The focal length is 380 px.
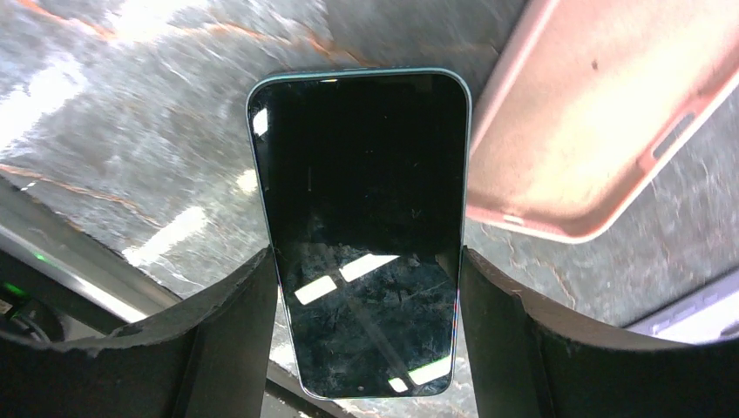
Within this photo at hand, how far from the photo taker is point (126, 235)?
15.3cm

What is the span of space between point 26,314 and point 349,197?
14.2 cm

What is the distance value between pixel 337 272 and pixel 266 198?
0.039m

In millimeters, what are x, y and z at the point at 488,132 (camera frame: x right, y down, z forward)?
(41, -28, 137)

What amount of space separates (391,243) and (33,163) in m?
0.130

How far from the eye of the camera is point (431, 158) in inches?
4.88

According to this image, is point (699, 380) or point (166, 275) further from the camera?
point (166, 275)

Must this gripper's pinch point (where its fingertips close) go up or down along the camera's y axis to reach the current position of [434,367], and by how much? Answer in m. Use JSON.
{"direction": "down", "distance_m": 0.052}

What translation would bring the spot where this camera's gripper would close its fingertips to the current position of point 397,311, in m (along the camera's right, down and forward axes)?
(0.011, 0.023, 0.004)

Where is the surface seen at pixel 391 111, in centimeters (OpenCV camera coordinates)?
(0.5, -3.1, 11.8)

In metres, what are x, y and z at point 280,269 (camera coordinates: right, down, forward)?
(-0.035, 0.022, 0.138)

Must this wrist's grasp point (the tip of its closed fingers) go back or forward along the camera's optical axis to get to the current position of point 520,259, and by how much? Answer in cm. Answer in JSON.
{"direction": "forward", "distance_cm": 3.2}

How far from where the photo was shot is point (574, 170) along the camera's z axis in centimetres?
14.9

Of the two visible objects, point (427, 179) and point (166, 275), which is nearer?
point (427, 179)

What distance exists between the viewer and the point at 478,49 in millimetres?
122

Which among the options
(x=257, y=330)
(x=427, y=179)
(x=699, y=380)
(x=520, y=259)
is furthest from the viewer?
(x=520, y=259)

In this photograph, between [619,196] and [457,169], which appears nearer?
[457,169]

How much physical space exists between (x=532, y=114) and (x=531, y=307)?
7.7 cm

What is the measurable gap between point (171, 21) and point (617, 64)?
0.467 ft

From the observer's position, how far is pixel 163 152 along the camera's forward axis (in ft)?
0.437

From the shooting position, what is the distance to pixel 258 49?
11.6 cm

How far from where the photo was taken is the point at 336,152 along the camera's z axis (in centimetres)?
12.3

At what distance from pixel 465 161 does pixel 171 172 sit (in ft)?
0.348

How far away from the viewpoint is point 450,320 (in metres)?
0.156

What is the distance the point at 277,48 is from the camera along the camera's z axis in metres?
0.116

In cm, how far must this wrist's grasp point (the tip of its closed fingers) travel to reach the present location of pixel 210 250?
7.0

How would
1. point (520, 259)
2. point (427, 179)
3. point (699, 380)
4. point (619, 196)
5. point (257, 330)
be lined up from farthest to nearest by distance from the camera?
1. point (520, 259)
2. point (619, 196)
3. point (427, 179)
4. point (257, 330)
5. point (699, 380)
